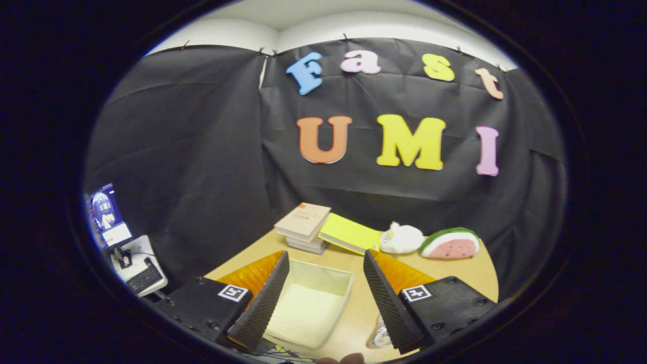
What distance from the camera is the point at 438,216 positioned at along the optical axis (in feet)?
2.331

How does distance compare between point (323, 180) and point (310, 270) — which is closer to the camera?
point (310, 270)

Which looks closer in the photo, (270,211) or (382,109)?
(382,109)

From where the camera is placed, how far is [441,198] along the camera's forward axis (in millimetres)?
684

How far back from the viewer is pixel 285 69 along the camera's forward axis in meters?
0.791

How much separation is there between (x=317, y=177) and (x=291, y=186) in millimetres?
202

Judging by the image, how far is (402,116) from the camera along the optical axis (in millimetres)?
659

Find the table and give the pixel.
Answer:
(454, 273)

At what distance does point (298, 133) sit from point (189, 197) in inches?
29.99

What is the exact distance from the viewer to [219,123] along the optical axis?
0.726 meters

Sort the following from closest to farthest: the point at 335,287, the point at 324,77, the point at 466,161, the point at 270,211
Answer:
1. the point at 335,287
2. the point at 466,161
3. the point at 324,77
4. the point at 270,211

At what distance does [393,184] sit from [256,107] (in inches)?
39.81

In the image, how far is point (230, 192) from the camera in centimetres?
86.1

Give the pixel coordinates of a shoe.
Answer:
(380, 336)

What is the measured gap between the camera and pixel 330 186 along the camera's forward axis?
0.898 metres

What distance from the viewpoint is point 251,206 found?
98.9cm

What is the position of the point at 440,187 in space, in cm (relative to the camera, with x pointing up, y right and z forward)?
(-0.7, 56.4, 67.7)

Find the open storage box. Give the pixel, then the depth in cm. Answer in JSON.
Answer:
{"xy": [308, 303], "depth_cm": 36.0}

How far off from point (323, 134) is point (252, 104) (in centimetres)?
56.9

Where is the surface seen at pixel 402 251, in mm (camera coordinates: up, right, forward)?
(-304, 301, 560)
